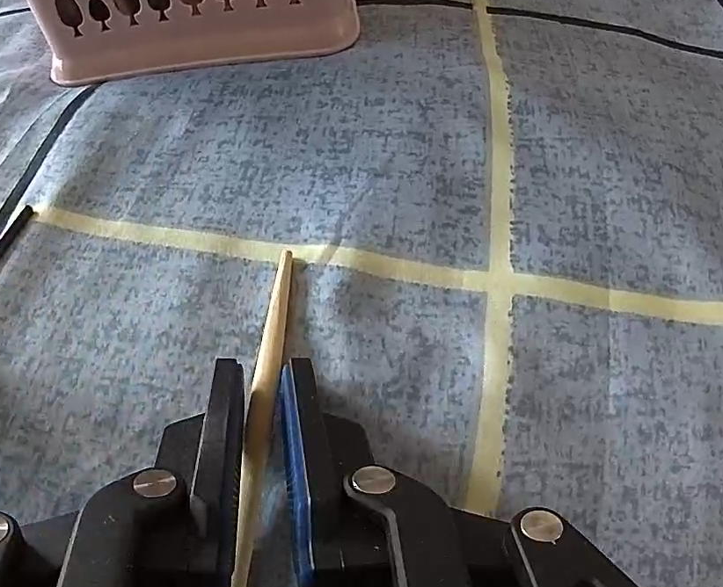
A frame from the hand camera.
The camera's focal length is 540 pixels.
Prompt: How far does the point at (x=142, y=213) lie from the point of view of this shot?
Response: 0.162m.

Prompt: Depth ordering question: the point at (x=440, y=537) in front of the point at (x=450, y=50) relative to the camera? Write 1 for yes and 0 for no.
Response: 1

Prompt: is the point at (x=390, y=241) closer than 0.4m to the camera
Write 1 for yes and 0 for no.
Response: 1

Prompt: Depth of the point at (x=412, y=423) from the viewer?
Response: 0.125m.

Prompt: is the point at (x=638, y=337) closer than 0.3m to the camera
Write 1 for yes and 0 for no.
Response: 1

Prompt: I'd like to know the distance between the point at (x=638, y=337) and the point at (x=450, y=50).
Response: 0.136m.

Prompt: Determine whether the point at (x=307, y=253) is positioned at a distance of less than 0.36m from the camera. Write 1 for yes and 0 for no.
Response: 1

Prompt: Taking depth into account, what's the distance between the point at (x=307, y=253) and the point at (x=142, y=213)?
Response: 0.058m.

